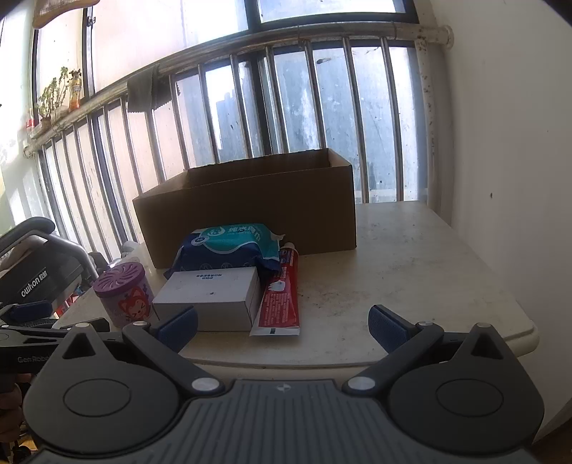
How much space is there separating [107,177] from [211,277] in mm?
1046

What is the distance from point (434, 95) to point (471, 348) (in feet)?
2.803

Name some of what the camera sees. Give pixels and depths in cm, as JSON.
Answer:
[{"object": "toothpaste tube", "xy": [281, 299], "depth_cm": 24.2}, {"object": "jar", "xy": [125, 294], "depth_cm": 23.1}, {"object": "cardboard box", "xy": [250, 211], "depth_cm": 31.3}, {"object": "white box", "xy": [211, 298], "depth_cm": 22.1}]

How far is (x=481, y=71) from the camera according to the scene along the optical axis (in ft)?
1.431

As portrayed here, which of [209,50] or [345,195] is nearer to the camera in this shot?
[345,195]

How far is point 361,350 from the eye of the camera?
7.40 inches

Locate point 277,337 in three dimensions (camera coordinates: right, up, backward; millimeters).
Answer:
(-7, -77, -216)

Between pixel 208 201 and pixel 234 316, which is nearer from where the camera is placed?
pixel 234 316

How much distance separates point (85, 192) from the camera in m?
0.980

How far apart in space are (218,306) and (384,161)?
0.751 meters

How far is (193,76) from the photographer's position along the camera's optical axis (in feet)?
2.399

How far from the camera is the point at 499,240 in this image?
548mm

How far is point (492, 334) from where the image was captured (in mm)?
64

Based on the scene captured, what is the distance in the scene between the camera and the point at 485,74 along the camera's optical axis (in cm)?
42.3

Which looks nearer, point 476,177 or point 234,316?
point 234,316

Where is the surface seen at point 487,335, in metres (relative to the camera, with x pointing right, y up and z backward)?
(0.064, -0.029, -0.064)

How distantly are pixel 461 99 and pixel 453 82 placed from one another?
2.56 inches

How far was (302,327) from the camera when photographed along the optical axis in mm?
224
